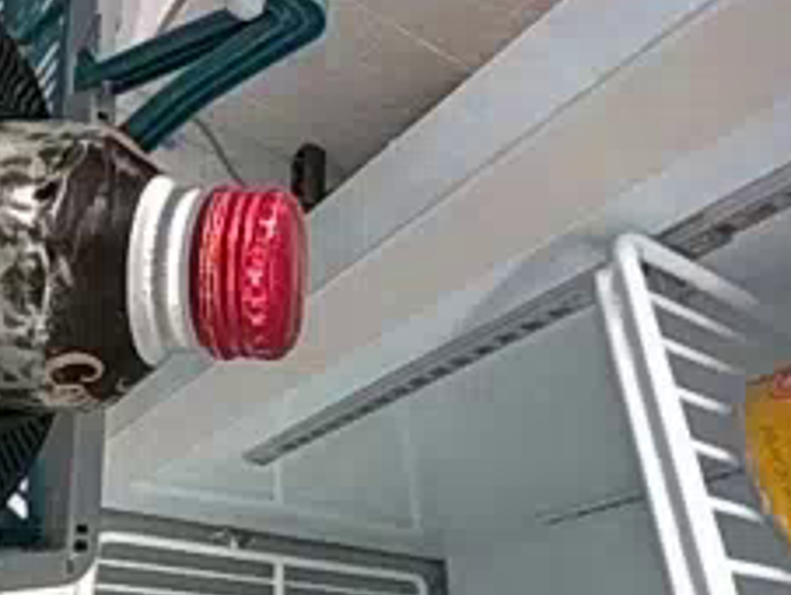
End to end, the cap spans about 1.4 in.
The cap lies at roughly 6.1 in from the camera.
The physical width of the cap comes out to 0.9 in.
